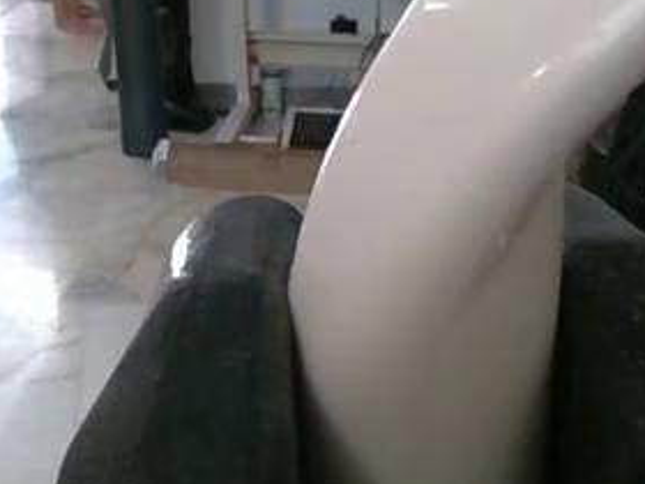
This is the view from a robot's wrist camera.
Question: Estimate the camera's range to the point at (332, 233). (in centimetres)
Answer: 6.9 cm

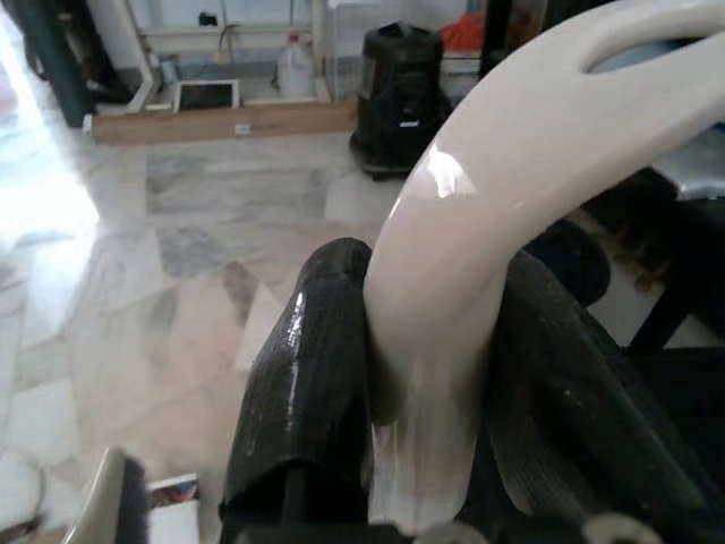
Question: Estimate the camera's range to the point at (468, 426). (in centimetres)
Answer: 7.8 cm

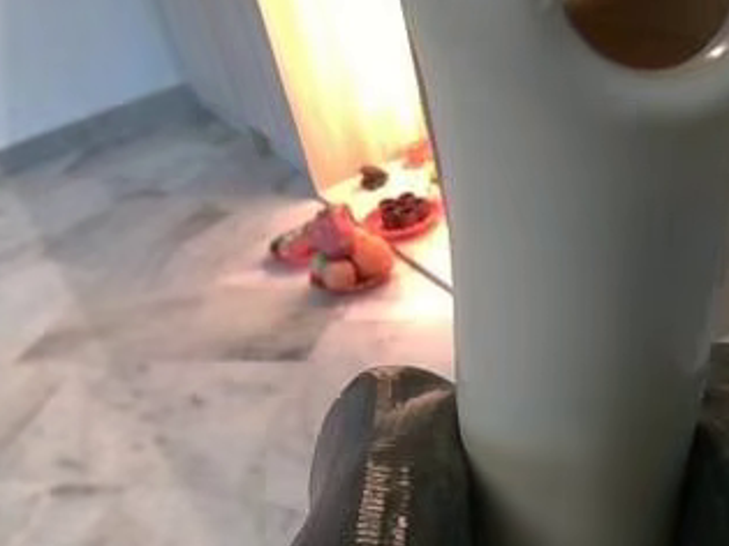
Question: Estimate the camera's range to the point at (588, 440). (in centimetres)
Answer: 7.1 cm

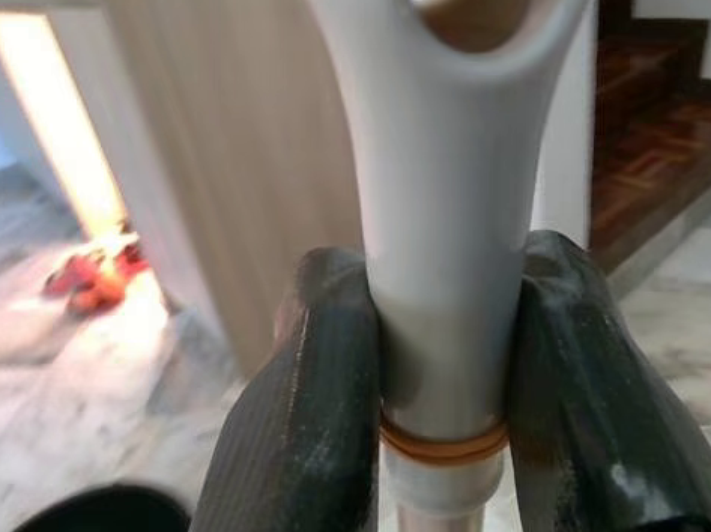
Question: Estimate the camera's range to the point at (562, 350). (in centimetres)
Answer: 6.5 cm

